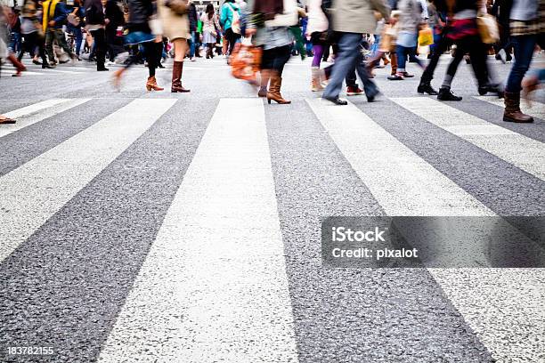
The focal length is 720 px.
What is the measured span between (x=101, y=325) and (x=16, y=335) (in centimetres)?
27

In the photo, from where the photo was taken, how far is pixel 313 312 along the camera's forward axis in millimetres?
2521

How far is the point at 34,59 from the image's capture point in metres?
20.8

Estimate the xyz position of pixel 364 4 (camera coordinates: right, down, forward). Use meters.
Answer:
(1.09, -2.08, 8.46)

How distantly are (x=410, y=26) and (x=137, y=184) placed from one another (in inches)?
343

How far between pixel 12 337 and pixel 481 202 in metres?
2.69

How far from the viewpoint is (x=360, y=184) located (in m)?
4.52

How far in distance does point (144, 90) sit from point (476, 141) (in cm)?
670

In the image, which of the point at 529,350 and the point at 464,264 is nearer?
the point at 529,350

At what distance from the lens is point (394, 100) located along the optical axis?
9.63 metres

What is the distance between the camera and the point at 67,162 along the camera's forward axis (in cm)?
543

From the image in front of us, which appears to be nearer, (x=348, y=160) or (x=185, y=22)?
(x=348, y=160)

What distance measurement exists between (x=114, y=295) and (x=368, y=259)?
3.57 ft

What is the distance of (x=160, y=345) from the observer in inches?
89.1

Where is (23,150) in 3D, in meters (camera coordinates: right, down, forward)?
(-2.06, -0.25, 5.93)

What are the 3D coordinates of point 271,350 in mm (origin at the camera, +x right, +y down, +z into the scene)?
(-4, 523, 2229)

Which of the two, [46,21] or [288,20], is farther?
[46,21]

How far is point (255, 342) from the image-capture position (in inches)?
90.2

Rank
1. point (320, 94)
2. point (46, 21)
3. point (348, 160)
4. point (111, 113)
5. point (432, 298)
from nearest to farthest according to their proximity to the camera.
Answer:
point (432, 298)
point (348, 160)
point (111, 113)
point (320, 94)
point (46, 21)

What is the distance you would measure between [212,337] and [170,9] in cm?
885

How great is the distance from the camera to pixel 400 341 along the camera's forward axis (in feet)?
7.50

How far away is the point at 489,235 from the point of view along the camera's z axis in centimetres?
339

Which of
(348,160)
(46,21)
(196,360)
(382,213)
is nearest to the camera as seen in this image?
(196,360)
